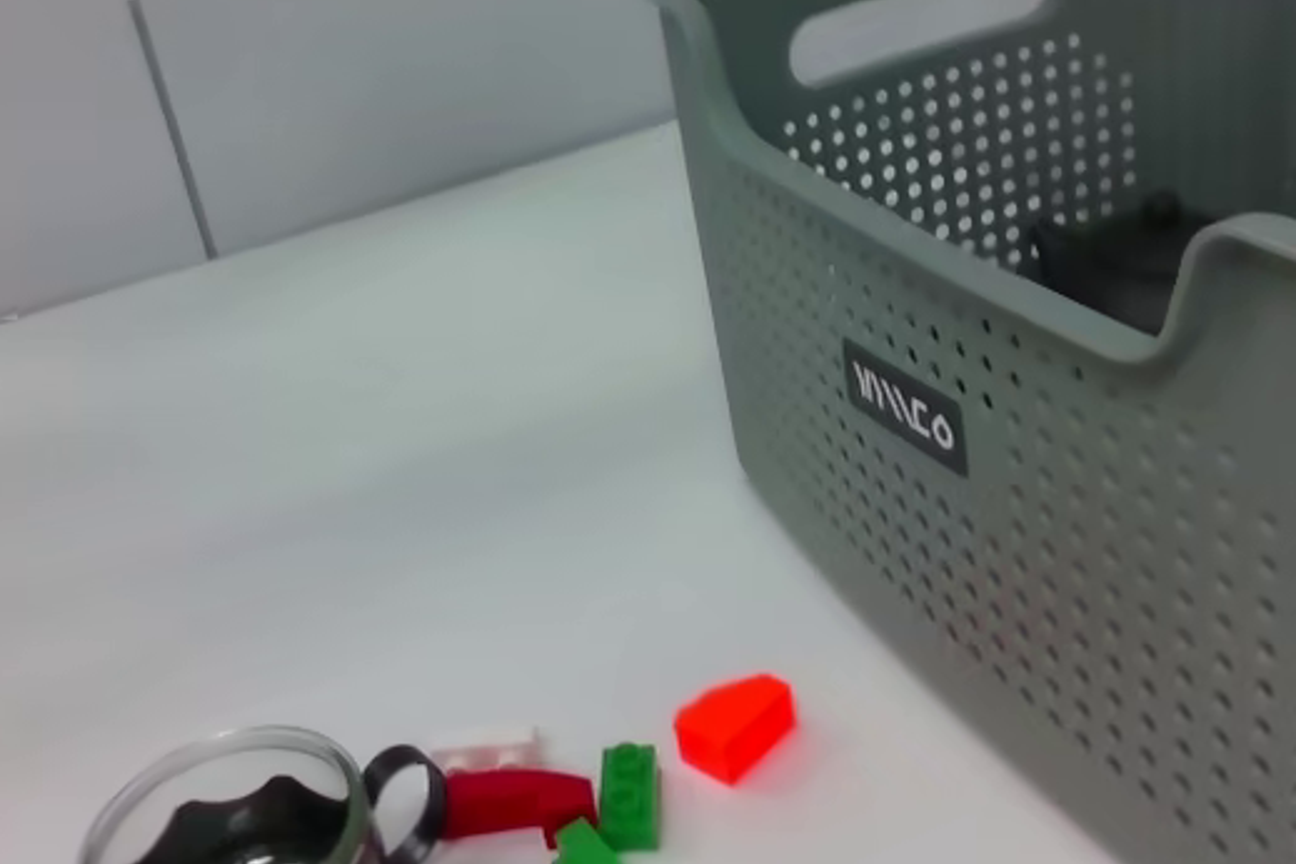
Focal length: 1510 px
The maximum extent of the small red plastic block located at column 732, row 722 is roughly four centimetres.
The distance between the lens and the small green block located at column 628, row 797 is forty-four centimetres.
